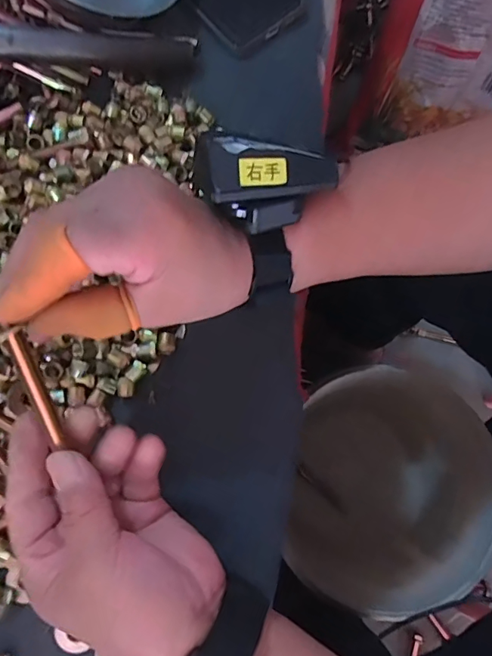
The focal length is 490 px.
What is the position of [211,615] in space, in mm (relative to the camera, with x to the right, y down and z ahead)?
(-15, 135, 234)

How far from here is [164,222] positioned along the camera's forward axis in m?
0.204

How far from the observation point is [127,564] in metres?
0.224

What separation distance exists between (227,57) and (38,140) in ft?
0.550

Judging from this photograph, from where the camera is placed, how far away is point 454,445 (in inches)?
24.68

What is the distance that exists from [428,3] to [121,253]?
58.7 centimetres

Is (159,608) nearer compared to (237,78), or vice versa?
(159,608)

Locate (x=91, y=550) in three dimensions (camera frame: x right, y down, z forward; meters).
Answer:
(-0.069, 0.100, 0.226)

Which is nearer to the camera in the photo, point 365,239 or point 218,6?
point 365,239

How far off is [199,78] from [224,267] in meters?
0.247

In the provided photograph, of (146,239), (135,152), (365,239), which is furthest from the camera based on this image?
(135,152)

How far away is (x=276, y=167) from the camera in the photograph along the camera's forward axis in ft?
0.767

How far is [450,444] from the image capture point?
639mm

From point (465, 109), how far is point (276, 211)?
1.912ft

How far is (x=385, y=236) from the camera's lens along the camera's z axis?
282 mm

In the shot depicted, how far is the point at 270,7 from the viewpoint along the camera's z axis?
0.407 metres

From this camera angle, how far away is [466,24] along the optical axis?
22.76 inches

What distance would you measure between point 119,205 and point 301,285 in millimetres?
118

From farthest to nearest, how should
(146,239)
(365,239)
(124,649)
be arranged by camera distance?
1. (365,239)
2. (124,649)
3. (146,239)

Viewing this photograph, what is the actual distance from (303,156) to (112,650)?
246 mm

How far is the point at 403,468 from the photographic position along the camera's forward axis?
749 millimetres

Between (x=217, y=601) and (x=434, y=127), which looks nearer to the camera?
(x=217, y=601)

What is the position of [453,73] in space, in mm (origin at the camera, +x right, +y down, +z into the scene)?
(278, -340, 634)
